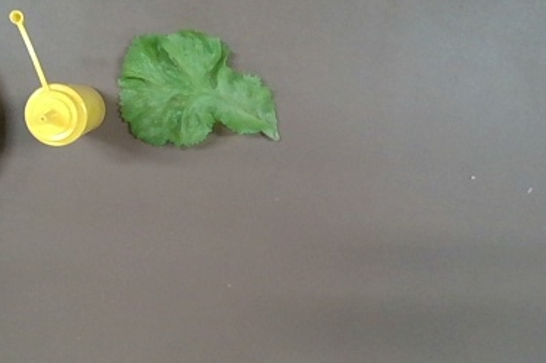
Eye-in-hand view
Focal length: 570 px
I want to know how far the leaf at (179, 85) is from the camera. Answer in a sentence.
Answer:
In this image, the depth of the leaf at (179, 85) is roughly 0.563 metres.
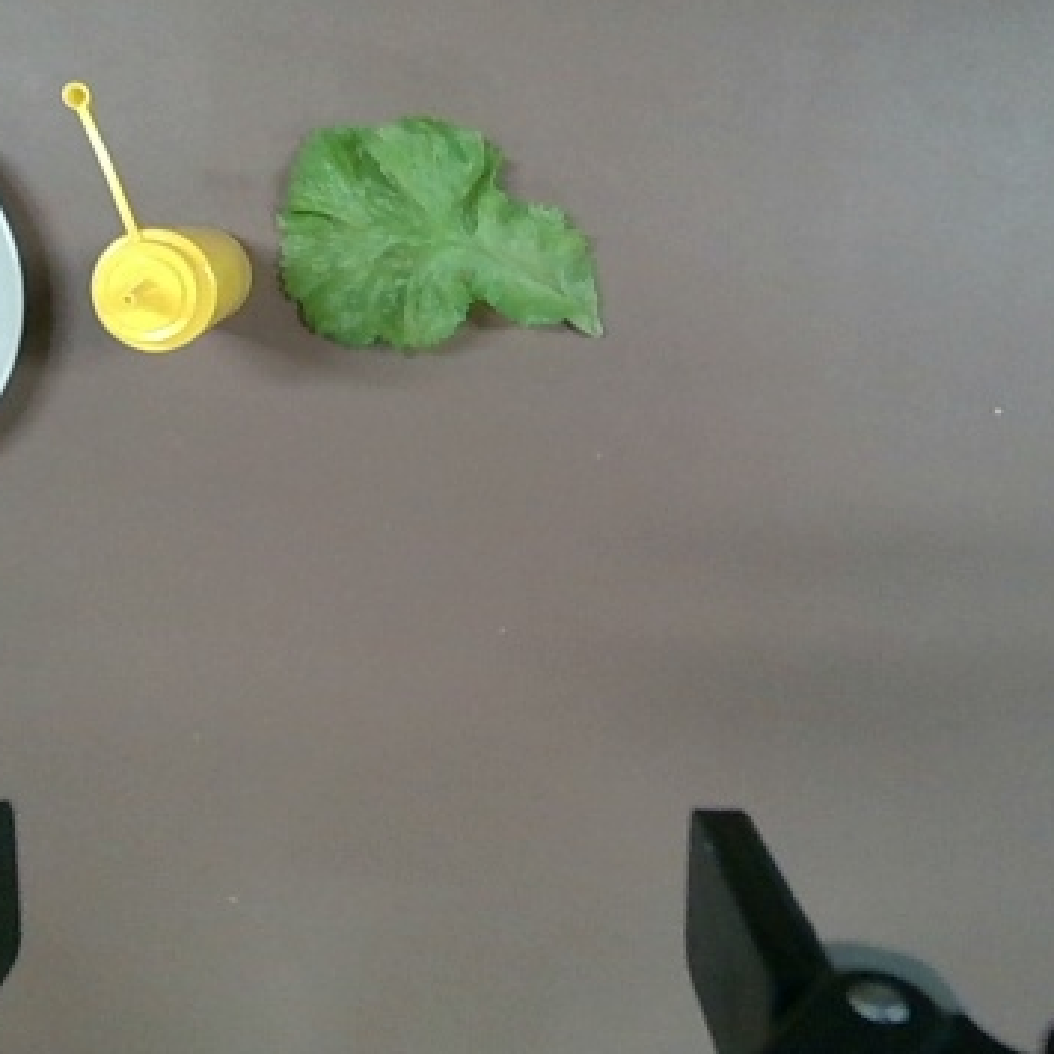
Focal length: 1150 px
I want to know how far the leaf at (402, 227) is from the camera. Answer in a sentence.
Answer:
In this image, the depth of the leaf at (402, 227) is roughly 0.568 metres.
